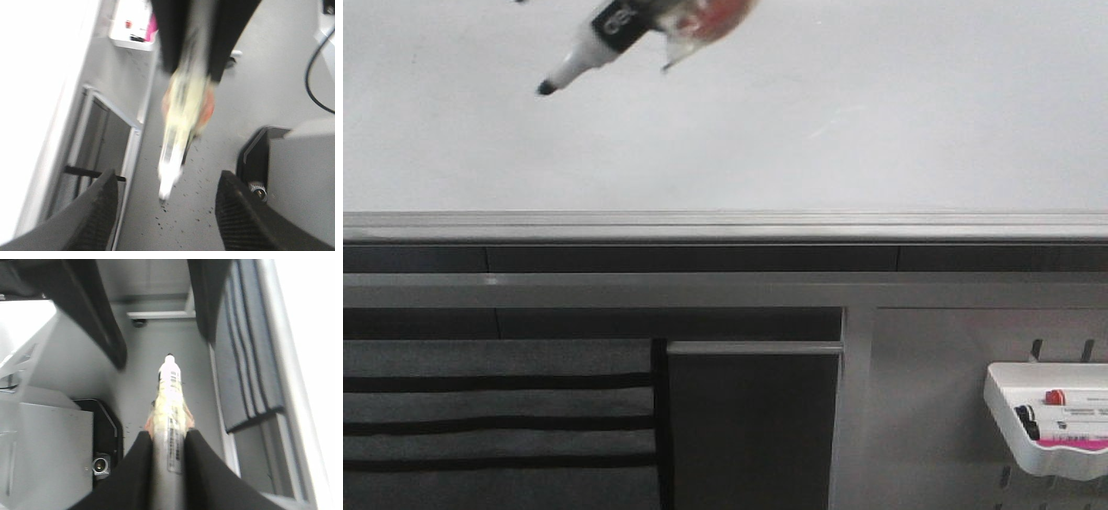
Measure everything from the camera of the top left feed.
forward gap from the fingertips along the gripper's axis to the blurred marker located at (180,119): 0.018 m.
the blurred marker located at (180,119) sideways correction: Right 0.007 m.
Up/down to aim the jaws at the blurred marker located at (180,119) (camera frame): Up.
